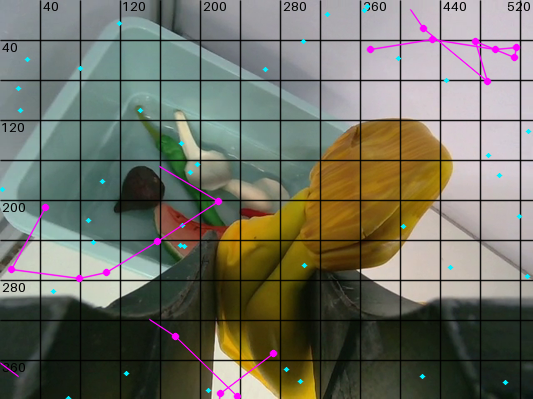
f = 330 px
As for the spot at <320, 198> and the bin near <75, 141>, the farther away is the bin near <75, 141>.
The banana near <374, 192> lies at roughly 3.4 inches from the camera.
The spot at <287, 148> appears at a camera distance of 16.2 inches.
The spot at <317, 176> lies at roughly 4.1 inches from the camera.
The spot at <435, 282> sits 20.4 inches from the camera.
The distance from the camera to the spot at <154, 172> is 15.2 inches.
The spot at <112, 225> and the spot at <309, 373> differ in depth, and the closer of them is the spot at <309, 373>.
